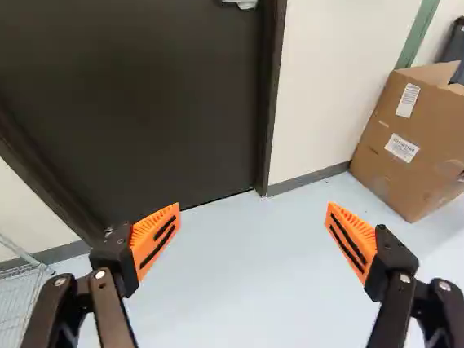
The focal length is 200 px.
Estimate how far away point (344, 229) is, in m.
0.149
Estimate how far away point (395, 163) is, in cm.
104.4
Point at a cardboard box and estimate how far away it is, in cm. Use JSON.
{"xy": [430, 141], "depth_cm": 86.7}
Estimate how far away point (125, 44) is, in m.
0.634
